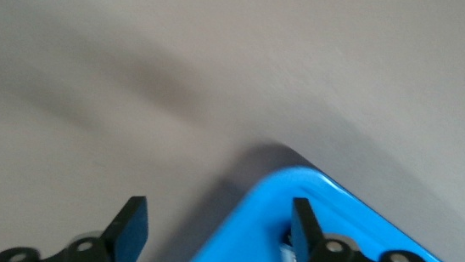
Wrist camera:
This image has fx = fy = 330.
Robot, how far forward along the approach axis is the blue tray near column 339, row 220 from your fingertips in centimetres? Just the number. 11.5
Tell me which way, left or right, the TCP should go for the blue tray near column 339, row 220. right
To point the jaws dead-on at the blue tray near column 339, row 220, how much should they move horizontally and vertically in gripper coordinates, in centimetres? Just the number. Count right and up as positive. 9.7, -5.4
